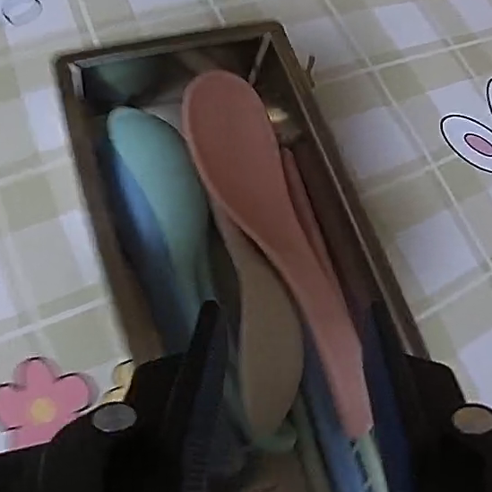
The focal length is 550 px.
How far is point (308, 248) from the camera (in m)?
0.200
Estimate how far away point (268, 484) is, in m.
0.185
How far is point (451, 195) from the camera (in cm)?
26.9
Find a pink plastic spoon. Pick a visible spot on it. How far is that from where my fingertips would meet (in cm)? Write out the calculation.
Where the fingertips would meet: at (290, 317), depth ≈ 13.1 cm
Pink plastic spoon: at (232, 142), depth ≈ 20.9 cm
Forward = object depth − fingertip depth = 20.9 − 13.1 = 7.8 cm
Right of the fingertips ≈ -2.2 cm
Down from the fingertips ≈ -4.7 cm
Straight-line distance = √(forward² + right² + down²) = √(7.8² + (-2.2)² + (-4.7)²) = 9.4 cm
